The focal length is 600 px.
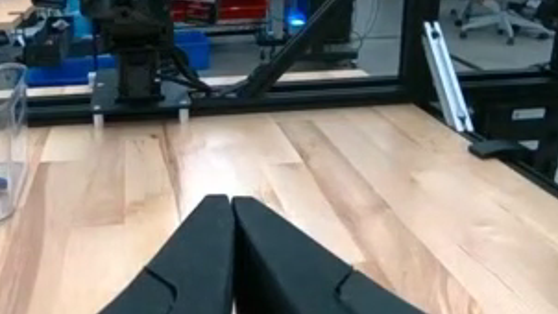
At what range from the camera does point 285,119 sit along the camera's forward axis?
2.491ft

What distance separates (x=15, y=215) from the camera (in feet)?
1.652

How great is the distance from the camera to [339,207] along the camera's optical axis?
0.540 meters

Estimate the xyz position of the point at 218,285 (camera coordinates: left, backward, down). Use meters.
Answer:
(0.007, -0.073, 0.015)

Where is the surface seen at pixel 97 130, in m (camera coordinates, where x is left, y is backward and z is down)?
(0.221, -0.701, -0.032)

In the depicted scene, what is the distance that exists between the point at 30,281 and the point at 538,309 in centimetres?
34.3

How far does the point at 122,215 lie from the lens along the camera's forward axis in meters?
0.512

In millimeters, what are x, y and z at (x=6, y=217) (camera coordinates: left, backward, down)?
(240, -499, 54)

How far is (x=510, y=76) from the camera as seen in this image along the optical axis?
0.875m

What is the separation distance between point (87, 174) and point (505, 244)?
37.8 centimetres

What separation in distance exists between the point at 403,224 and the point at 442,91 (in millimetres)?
298

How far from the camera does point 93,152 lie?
2.096 ft

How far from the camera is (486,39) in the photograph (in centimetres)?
493.8

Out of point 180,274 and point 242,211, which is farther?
point 242,211

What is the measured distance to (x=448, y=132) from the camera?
724 millimetres

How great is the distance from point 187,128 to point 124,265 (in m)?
0.296

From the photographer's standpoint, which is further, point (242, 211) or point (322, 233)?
point (322, 233)

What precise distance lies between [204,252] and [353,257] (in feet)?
1.300

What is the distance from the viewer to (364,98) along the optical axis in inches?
31.90

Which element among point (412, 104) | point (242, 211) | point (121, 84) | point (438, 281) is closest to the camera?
point (242, 211)

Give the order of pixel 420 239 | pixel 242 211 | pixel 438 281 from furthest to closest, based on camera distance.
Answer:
pixel 420 239 > pixel 438 281 > pixel 242 211

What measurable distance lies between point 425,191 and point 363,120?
0.197 m
